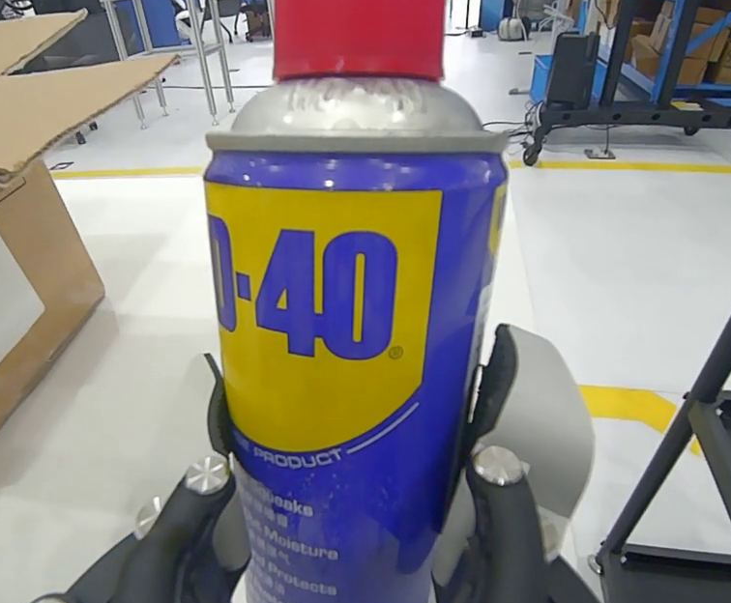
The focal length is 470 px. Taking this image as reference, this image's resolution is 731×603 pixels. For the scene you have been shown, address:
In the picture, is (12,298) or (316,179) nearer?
(316,179)

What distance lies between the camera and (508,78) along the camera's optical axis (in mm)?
3412

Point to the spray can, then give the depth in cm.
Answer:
(351, 254), 7.6 cm

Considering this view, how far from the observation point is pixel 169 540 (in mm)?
70

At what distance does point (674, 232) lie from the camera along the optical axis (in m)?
1.66

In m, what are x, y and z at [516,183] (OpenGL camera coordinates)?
(0.633, 0.493, -2.052)

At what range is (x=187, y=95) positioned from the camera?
3.84 meters

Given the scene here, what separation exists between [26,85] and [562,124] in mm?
2377

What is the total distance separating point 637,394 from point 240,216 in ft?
3.95

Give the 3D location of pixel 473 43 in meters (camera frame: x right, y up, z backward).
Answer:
(0.977, 2.354, -4.533)

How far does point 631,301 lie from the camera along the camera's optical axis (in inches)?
53.31

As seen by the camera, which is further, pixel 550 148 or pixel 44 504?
pixel 550 148

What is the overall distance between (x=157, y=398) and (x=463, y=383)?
0.23 meters

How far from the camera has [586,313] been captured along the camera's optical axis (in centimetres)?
132.5

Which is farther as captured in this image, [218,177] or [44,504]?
[44,504]

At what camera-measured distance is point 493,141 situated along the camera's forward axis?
0.08 metres

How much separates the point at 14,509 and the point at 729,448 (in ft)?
2.03

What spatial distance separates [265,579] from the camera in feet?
0.34
